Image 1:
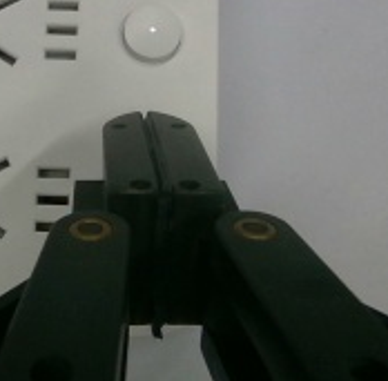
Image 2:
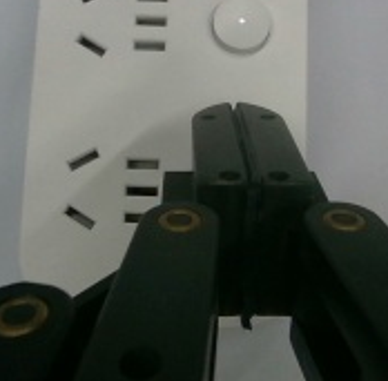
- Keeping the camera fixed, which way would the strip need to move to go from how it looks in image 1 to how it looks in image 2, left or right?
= right
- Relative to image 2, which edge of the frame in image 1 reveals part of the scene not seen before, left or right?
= right
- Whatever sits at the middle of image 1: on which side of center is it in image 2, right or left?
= right
